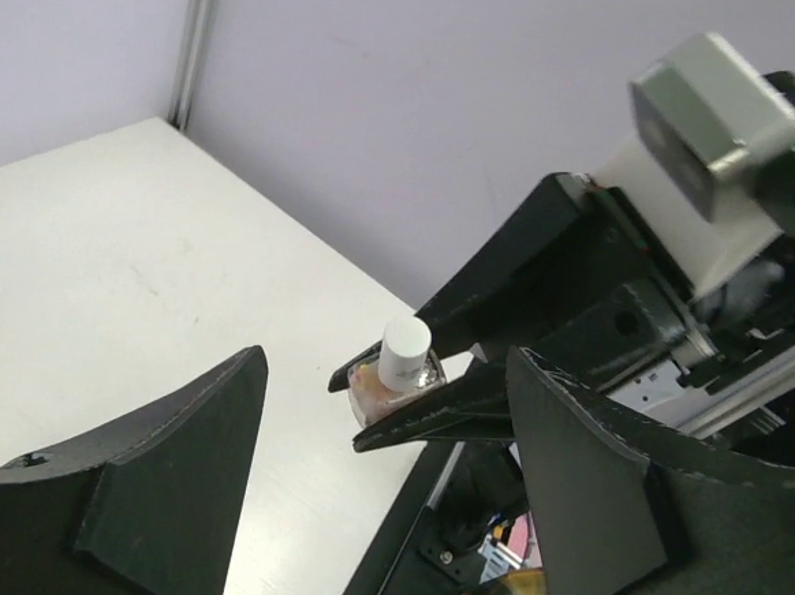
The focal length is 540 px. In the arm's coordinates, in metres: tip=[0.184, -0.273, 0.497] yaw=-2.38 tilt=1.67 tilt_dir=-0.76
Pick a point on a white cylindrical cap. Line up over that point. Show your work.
White cylindrical cap: at (405, 341)
Spot straight below the gripper: below the picture
Offset right in the picture ≈ 0.017 m
Offset up in the picture ≈ 0.028 m
Picture right, in the arm's axes = (cos(yaw), sin(yaw)) = (cos(-2.38), sin(-2.38)) = (-0.724, -0.690)
Picture up, in the arm's axes = (-sin(yaw), cos(yaw)) = (0.690, -0.724)
Move = offset right · picture right + offset up · picture up = 0.017 · (-0.724, -0.690) + 0.028 · (0.690, -0.724) = (0.007, -0.032) m
New position = tip + move = (0.184, -0.273) + (0.007, -0.032) = (0.191, -0.305) m
Length of the move = √(0.007² + (-0.032)²) = 0.033 m
Lined up before moving (within 0.02 m)? 0.033 ≥ 0.02, so no
